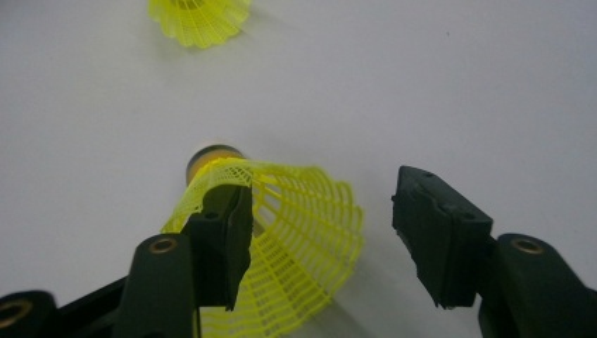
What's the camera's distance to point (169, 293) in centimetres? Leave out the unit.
5.4

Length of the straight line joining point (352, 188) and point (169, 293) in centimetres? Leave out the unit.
10.1

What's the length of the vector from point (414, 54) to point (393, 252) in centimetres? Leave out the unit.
12.8

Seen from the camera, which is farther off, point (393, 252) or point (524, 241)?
point (393, 252)

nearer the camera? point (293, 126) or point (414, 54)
point (293, 126)

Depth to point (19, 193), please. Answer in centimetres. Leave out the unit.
14.7

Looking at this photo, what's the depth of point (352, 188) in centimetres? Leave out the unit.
14.2

